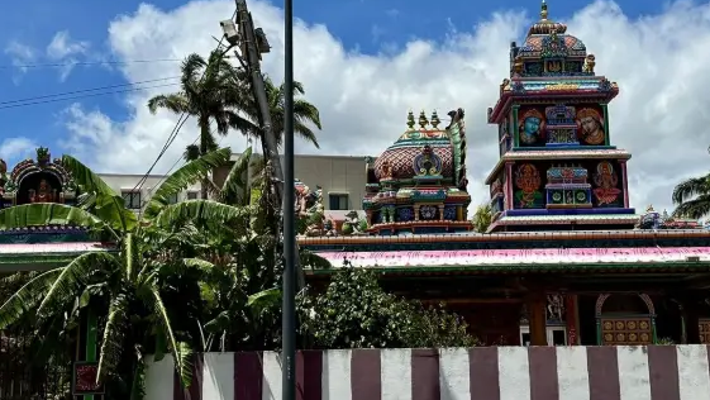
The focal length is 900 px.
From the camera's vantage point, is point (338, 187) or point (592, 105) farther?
point (338, 187)

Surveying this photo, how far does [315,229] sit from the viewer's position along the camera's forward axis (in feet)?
72.1

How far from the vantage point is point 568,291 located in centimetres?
2134

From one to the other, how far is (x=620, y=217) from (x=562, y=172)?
195 centimetres

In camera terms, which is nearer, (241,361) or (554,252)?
(241,361)

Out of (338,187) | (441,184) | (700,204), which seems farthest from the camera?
(338,187)

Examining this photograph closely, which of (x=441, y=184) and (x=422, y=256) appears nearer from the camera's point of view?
(x=422, y=256)

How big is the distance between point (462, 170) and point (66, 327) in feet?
50.3

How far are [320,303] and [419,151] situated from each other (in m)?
12.3

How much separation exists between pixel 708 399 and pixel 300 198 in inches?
568

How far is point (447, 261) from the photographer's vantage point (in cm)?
1950

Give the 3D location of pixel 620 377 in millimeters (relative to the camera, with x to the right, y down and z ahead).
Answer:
(3471, 2320, 11791)

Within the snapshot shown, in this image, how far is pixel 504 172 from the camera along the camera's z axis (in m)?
25.2

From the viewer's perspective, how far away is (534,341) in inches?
807

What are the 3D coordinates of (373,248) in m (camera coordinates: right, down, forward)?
(0.43, 1.09, 20.17)

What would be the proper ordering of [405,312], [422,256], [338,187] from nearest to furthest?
[405,312]
[422,256]
[338,187]

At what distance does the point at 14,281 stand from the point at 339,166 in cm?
3076

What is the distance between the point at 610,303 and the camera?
2521cm

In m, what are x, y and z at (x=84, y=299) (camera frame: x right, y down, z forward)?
(-3.60, 1.32, 12.06)

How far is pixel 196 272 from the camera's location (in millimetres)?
12358

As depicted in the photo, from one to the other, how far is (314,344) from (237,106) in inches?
763

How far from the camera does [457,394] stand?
38.7ft

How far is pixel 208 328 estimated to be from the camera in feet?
40.3
